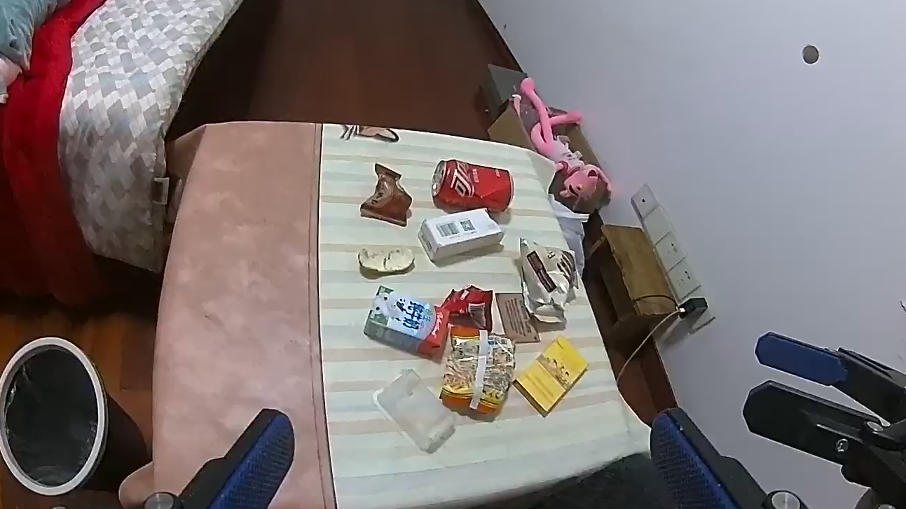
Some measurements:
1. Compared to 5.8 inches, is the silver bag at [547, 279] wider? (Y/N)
N
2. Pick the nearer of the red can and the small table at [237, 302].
The small table
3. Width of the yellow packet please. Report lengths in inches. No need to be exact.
2 inches
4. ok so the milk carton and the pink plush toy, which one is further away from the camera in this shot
The pink plush toy
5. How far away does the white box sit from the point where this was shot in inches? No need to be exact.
22 inches
